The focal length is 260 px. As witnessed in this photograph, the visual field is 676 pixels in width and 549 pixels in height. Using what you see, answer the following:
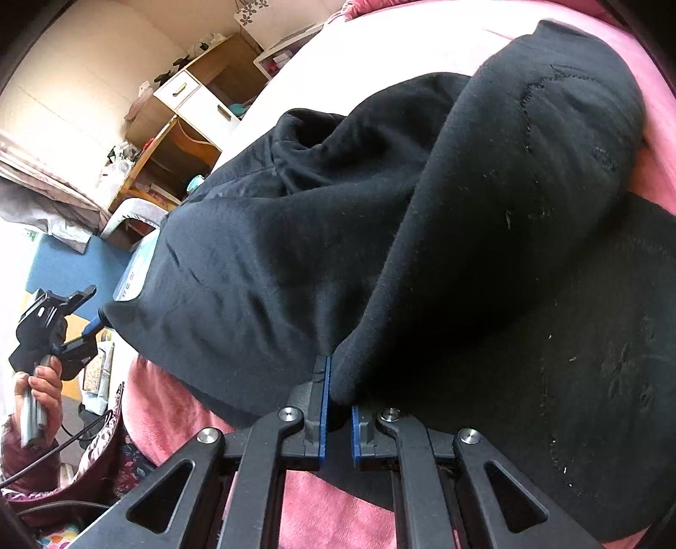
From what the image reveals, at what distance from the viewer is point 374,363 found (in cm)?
9.4

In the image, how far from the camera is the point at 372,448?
6.8 cm

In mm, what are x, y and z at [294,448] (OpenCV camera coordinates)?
(-12, 45, 67)

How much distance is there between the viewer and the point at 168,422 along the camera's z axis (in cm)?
18.8

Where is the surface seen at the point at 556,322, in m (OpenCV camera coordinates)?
(0.114, 0.014, 0.098)

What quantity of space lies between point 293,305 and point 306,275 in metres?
0.020

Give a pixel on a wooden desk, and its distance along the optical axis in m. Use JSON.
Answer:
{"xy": [177, 126], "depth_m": 0.909}

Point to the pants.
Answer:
(422, 236)

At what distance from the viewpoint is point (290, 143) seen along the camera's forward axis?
0.613 feet

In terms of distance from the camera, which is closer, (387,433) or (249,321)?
(387,433)

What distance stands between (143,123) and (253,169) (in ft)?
4.971

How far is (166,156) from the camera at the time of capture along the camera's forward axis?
1083 millimetres

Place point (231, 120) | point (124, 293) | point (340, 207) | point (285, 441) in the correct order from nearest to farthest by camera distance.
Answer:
point (285, 441) < point (340, 207) < point (124, 293) < point (231, 120)

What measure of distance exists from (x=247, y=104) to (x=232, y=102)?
21.3 centimetres

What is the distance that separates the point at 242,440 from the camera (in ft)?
0.227

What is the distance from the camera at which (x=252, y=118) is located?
36.4 centimetres

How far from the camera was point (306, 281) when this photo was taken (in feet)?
0.529

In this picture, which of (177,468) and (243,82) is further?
(243,82)

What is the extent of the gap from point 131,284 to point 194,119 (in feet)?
3.007
